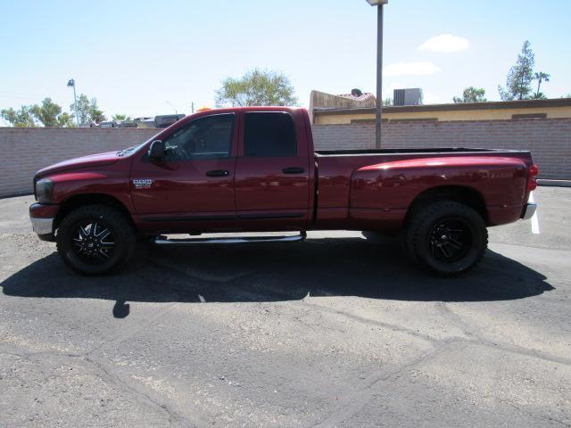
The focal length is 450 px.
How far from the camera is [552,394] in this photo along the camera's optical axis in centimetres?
289

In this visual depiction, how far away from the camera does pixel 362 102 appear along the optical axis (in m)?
31.4

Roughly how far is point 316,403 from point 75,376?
68.1 inches

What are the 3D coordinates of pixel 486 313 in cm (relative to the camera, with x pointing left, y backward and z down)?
(-189, -419, 93)

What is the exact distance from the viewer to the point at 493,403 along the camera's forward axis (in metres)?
2.82

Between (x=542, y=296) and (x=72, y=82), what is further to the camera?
(x=72, y=82)

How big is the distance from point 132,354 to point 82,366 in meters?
0.36

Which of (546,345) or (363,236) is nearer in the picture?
(546,345)

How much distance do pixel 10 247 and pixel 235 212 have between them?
13.0 ft

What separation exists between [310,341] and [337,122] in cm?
2282

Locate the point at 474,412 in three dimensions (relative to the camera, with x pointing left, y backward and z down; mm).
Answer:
(-1160, -2740, 1221)

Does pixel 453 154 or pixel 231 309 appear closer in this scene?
pixel 231 309

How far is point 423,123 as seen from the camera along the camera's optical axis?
1684 cm

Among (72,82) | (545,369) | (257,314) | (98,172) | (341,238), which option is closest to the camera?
(545,369)

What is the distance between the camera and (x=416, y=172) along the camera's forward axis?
5035mm

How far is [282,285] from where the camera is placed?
4.95 m

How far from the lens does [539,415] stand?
8.86ft

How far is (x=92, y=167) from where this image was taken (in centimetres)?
514

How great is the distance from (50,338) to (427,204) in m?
4.10

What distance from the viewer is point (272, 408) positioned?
2799mm

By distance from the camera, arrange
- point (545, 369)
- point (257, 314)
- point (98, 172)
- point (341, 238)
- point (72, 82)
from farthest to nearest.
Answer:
1. point (72, 82)
2. point (341, 238)
3. point (98, 172)
4. point (257, 314)
5. point (545, 369)

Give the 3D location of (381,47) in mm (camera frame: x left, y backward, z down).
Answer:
(-2628, -12211, -4559)

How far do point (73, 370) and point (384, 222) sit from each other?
3.52m
